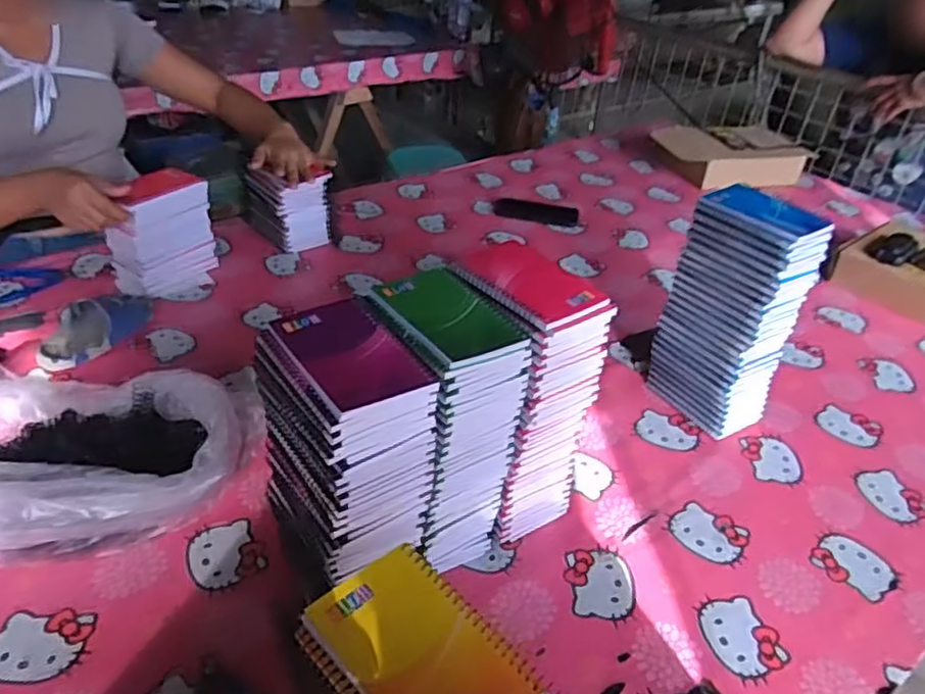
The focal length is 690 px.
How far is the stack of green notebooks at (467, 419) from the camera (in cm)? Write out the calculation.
Edges: (423, 271), (485, 552)
Physical size ≈ 27.5 cm
Apparent size = √((485 - 423)² + (552 - 271)²) = 288 px
Depth = focal length × physical size / apparent size = 690 × 27.5 / 288 = 65.9 cm
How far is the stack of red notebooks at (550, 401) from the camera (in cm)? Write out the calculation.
Edges: (511, 242), (557, 519)
Physical size ≈ 29.3 cm
Apparent size = √((557 - 511)² + (519 - 242)²) = 281 px
Depth = focal length × physical size / apparent size = 690 × 29.3 / 281 = 71.9 cm
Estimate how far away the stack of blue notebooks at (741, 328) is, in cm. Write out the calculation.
Edges: (776, 197), (686, 417)
Physical size ≈ 30.0 cm
Apparent size = √((776 - 686)² + (417 - 197)²) = 238 px
Depth = focal length × physical size / apparent size = 690 × 30.0 / 238 = 87.0 cm
